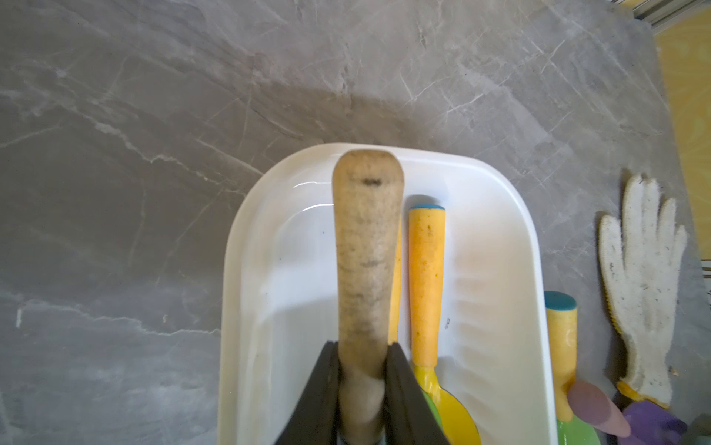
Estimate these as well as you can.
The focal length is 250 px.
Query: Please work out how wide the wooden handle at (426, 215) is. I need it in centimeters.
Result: 2.2 cm or so.
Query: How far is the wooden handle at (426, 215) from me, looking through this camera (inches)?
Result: Roughly 6.6 in from the viewpoint.
